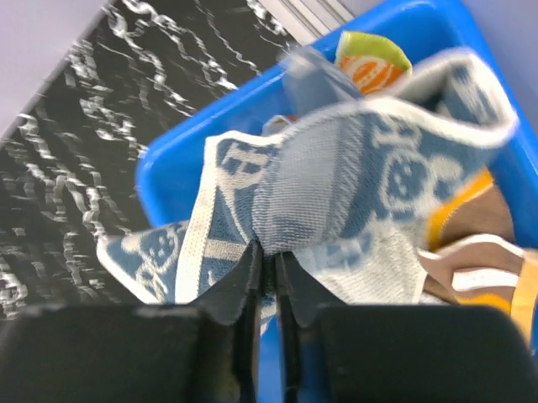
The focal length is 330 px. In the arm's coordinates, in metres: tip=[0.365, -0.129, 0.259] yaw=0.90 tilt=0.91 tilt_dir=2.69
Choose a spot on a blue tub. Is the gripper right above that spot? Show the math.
Blue tub: pixel (424, 27)
Going straight down, the gripper lands at: (328, 222)
Offset right in the image ≈ 0.087 m
Offset up in the image ≈ 0.156 m
Image right, in the arm's axes = (cos(yaw), sin(yaw)) = (cos(0.90), sin(0.90)) = (0.622, 0.783)
Image up, in the arm's axes = (-sin(yaw), cos(yaw)) = (-0.783, 0.622)
Move = offset right × image right + offset up × image up = 0.087 × (0.622, 0.783) + 0.156 × (-0.783, 0.622) = (-0.068, 0.165) m
New position = tip + move = (0.365, -0.129) + (-0.068, 0.165) = (0.297, 0.036) m
Distance to move = √((-0.068)² + 0.165²) = 0.178 m
Lined up (within 0.02 m)? 0.178 ≥ 0.02, so no
